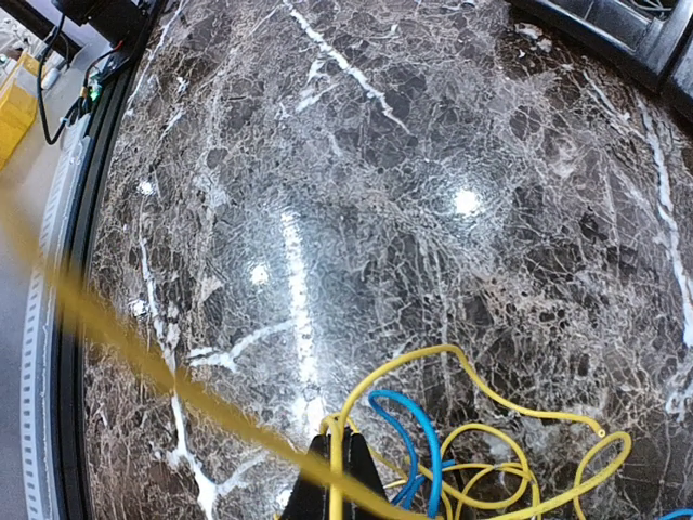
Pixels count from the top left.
The distance between the lens and the point at <105, 412> is 0.188 m.
The depth of the point at <562, 184> is 0.129 m.
Of the point at <102, 256> and the point at <447, 122>, the one farther from the camera is the point at <102, 256>.
The camera is separated from the point at <208, 78> by 0.258 m.
Of the point at <353, 153> and the point at <166, 239>, the one sitting further away is the point at <166, 239>.
